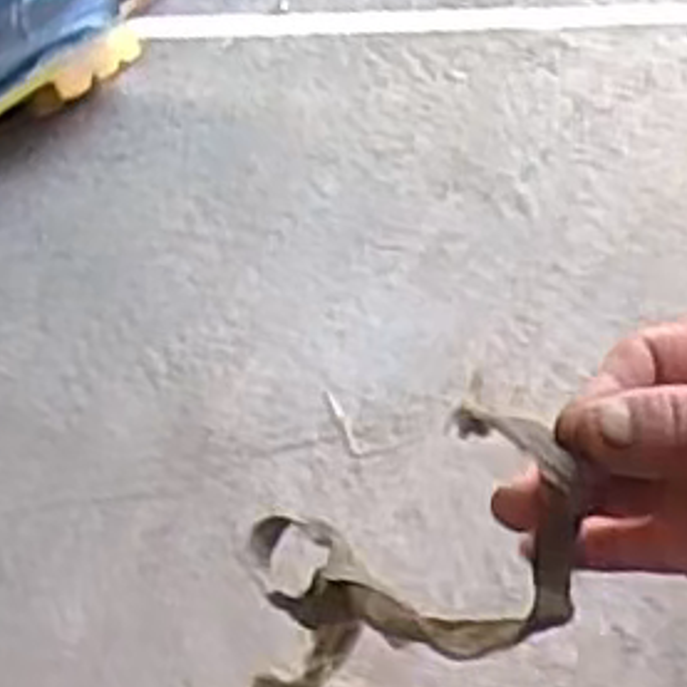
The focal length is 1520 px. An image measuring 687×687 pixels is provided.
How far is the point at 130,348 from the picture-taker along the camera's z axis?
2.832 ft

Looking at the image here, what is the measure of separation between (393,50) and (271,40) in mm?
80

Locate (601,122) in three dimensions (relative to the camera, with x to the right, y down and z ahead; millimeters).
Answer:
(164, -140, 957)

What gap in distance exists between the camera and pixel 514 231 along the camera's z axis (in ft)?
2.992

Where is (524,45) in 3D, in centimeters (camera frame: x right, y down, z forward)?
(11.9, -19.6, 98.9)

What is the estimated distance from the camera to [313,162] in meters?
0.934

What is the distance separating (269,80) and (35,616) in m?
0.374

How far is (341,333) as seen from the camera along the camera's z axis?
2.863ft

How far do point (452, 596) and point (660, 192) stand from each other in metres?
0.294

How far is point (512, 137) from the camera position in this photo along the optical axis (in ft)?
3.101

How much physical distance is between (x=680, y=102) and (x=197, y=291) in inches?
13.25

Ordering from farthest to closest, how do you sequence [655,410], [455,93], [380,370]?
[455,93]
[380,370]
[655,410]

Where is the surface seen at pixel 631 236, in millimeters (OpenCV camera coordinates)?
(172, -64, 908)

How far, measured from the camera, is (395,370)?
0.863 metres

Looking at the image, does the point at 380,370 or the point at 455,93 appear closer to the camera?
the point at 380,370

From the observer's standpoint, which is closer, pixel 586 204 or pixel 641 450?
pixel 641 450

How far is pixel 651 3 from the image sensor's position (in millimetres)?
1021

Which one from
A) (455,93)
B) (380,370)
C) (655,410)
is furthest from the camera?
(455,93)

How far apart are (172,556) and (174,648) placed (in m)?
0.049

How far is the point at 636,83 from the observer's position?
97.7cm

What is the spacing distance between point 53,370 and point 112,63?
18.9 cm

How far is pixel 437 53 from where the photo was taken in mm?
988
